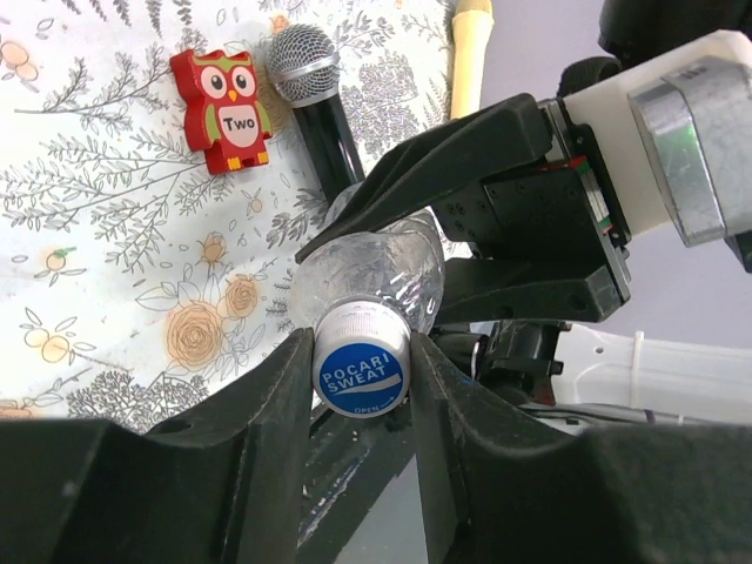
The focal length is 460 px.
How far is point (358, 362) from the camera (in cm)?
13.1
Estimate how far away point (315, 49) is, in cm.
29.6
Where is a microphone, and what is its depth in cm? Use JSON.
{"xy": [301, 58], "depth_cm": 29.5}
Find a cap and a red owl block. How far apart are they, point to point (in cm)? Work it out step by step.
Cap: at (361, 353), depth: about 13.0 cm
Red owl block: at (228, 126), depth: about 27.7 cm
Difference across the image: about 14.1 cm
Depth difference = 27.7 - 13.0 = 14.7 cm
Straight-line distance = sqrt(difference across the image^2 + depth difference^2) = sqrt(14.1^2 + 14.7^2) = 20.4 cm
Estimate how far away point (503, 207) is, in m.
0.201
